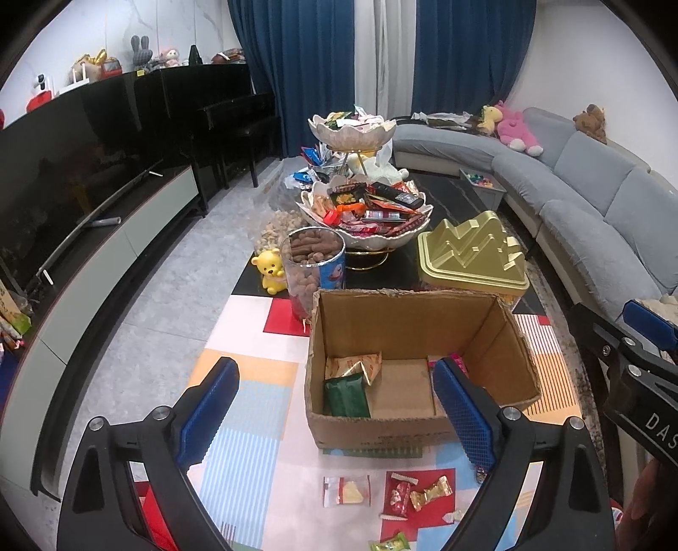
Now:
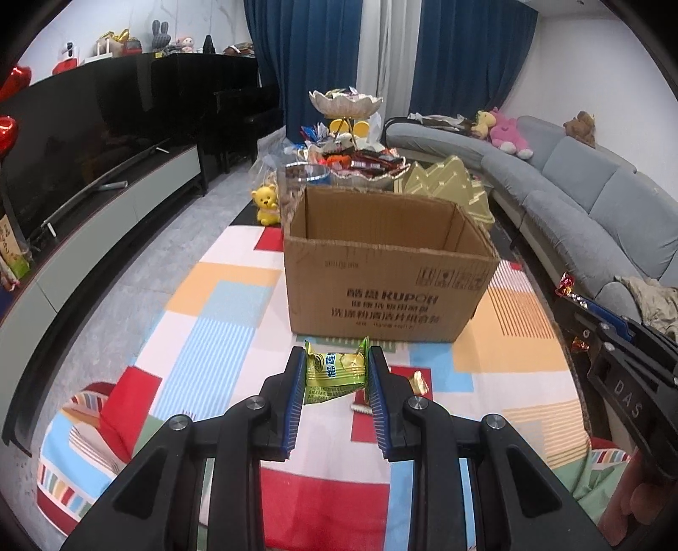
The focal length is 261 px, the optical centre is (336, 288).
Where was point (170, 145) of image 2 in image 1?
[163, 167]
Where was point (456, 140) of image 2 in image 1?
[465, 141]
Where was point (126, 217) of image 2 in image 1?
[124, 254]
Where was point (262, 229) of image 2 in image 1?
[269, 301]
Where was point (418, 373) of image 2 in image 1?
[443, 478]
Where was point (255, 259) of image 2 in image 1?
[267, 347]
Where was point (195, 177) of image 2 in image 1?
[193, 200]
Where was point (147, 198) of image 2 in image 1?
[143, 230]
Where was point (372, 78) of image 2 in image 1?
[371, 78]
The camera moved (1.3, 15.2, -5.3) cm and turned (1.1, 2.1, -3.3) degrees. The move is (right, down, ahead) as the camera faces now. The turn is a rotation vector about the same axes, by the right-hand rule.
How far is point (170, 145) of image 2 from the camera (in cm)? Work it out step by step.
Same point in image 1: (163, 167)
Lens distortion: too large to triangulate
Depth ≈ 134.8 cm
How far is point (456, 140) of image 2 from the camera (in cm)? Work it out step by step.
Same point in image 1: (465, 141)
Lens distortion: too large to triangulate
Depth ≈ 161.8 cm
